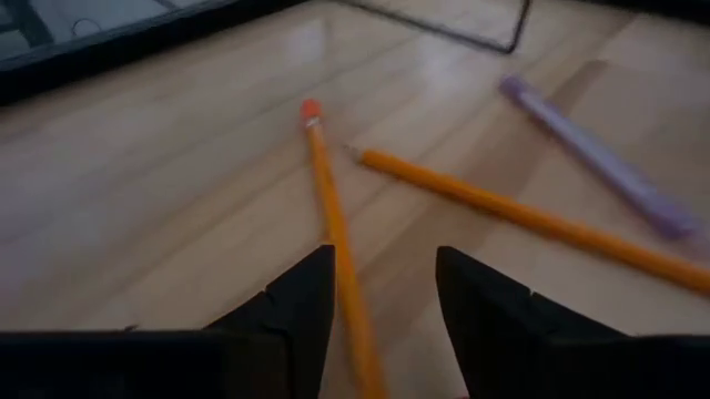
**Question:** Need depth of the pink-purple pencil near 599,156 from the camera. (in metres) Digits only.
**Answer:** 0.172

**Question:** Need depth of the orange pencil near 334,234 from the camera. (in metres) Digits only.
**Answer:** 0.141

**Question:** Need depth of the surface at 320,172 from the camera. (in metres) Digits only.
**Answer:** 0.165

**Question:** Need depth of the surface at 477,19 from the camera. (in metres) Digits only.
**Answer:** 0.304

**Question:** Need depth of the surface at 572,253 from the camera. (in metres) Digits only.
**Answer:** 0.138

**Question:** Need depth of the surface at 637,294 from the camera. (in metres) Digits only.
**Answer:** 0.126

